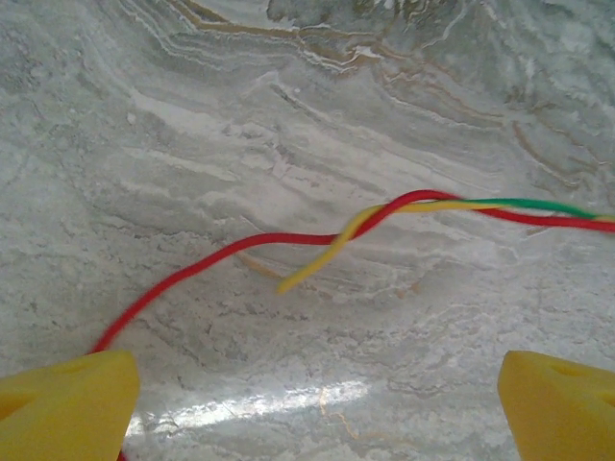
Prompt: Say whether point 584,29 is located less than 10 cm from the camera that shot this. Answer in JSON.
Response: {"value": false}

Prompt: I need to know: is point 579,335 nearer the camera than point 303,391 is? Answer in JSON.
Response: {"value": false}

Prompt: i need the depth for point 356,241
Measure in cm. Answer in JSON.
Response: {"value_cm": 13.8}

